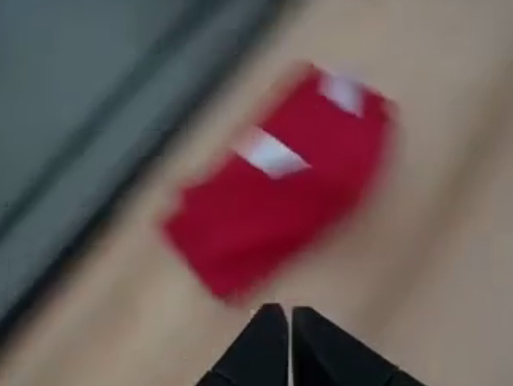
The 3D distance between the white label at (266, 152) and the red cloth at (289, 182) comes to 3 inches.
